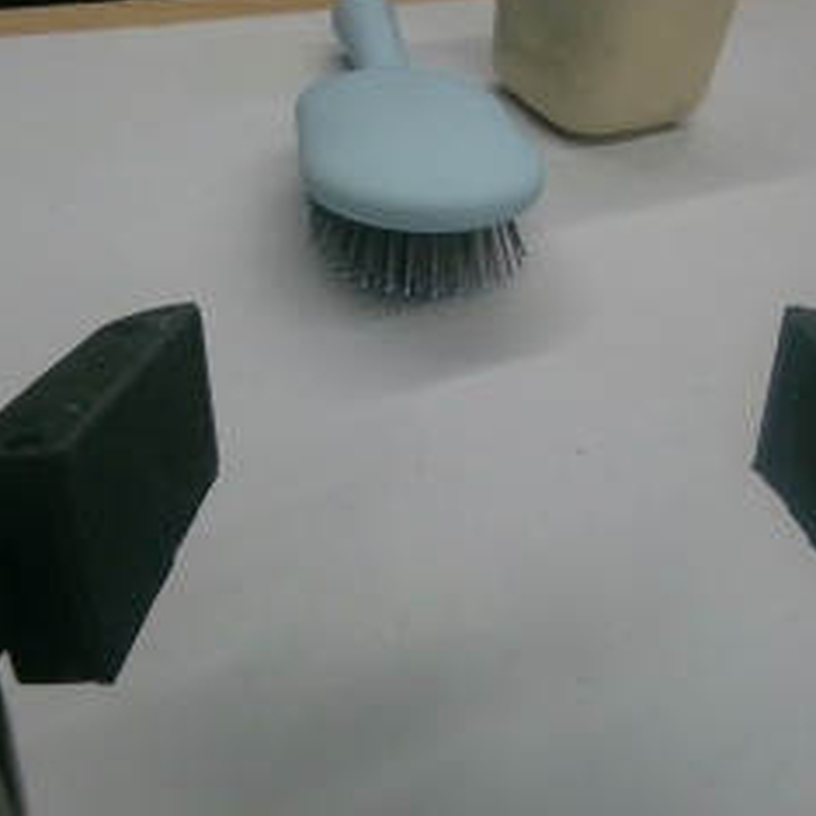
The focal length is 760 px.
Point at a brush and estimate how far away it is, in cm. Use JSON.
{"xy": [418, 161], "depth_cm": 21.5}
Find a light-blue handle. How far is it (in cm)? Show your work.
Position in the image: (366, 26)
Edges: (337, 37), (394, 21)
Size in the image = sqrt((394 - 337)^2 + (37 - 21)^2) = 59 px
Actual size ≈ 2.6 cm
Distance = focal length * actual size / size in the image = 760 * 2.6 / 59 = 33.5 cm
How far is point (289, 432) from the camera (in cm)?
19.2
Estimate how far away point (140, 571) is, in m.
0.08
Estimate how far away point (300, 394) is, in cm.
20.2
